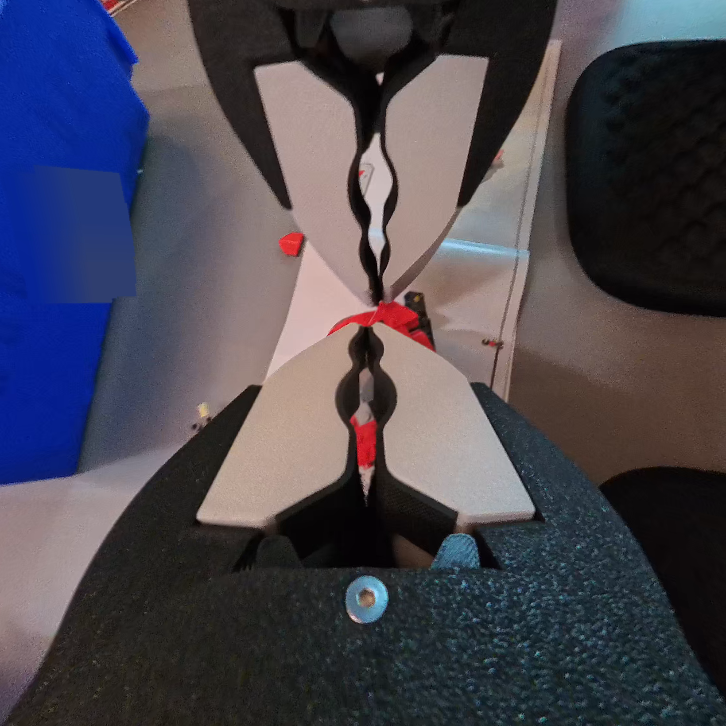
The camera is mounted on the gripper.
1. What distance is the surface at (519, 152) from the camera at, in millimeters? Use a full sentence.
From the lens, the surface at (519, 152) is about 224 millimeters away.
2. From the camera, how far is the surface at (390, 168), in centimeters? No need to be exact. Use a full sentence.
Looking through the camera, the surface at (390, 168) is about 11 centimeters away.
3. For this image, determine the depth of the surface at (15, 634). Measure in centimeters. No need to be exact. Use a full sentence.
The camera is separated from the surface at (15, 634) by 18 centimeters.
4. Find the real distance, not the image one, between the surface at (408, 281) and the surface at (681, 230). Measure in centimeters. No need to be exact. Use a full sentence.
The actual distance between the surface at (408, 281) and the surface at (681, 230) is close to 15 centimeters.
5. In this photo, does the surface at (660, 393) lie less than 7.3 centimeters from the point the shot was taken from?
No.
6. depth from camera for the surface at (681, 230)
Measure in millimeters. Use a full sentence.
The surface at (681, 230) appears at a camera distance of 176 millimeters.
